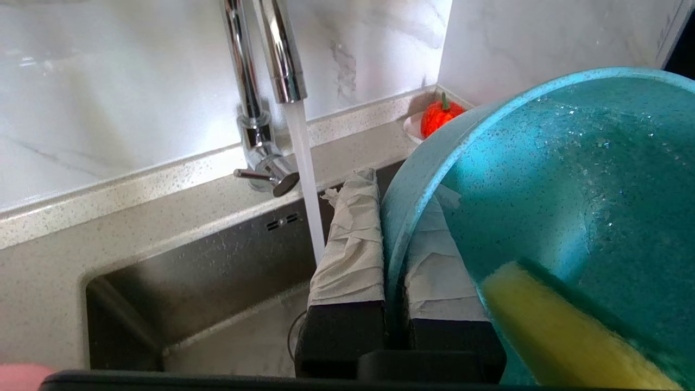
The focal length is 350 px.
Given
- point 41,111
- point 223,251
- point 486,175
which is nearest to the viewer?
point 486,175

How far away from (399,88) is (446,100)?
95 mm

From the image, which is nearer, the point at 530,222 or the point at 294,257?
the point at 530,222

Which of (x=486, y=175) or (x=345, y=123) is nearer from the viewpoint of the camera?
(x=486, y=175)

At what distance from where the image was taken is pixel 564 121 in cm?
15.6

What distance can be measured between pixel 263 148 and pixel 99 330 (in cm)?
27.9

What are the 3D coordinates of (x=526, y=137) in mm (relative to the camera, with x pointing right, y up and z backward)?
(80, 27, -161)

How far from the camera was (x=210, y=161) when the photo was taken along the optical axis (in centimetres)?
51.0

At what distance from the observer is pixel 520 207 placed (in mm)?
179

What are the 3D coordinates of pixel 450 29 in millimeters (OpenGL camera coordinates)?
(169, 286, -599)

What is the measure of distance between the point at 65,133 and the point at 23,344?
22.8 centimetres

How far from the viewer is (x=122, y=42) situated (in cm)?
37.9

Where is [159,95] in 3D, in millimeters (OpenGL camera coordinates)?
(-236, 126, -431)

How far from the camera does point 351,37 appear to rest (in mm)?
527

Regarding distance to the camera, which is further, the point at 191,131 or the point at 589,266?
the point at 191,131

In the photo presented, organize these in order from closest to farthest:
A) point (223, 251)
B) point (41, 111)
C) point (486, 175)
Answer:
1. point (486, 175)
2. point (41, 111)
3. point (223, 251)

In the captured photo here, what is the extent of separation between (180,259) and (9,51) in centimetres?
27.8

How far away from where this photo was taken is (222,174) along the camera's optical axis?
20.89 inches

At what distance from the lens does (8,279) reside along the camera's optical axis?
39.6 centimetres

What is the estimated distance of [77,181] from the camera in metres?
0.438

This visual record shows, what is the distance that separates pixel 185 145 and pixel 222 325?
0.299 m

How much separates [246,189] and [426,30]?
0.394m

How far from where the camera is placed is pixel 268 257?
551 mm
